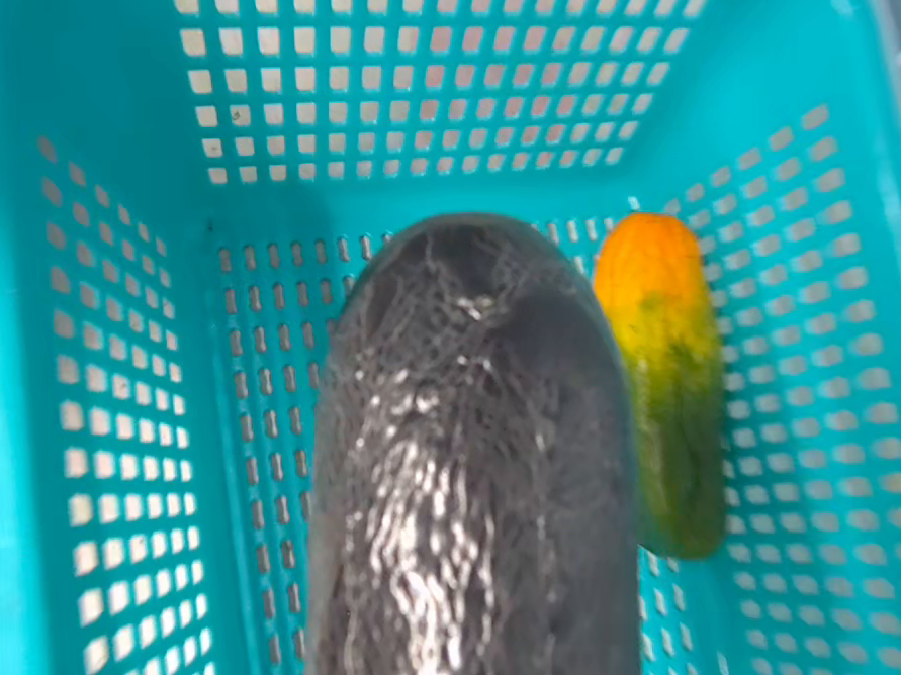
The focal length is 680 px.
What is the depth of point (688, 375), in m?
0.250
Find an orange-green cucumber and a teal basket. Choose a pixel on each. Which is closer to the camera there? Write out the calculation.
Orange-green cucumber: at (654, 291), depth ~ 25.4 cm
Teal basket: at (250, 72), depth ~ 21.2 cm
Comparison: 21.2 < 25.4
Answer: teal basket
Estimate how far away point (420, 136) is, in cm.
25.3
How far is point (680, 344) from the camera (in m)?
0.250
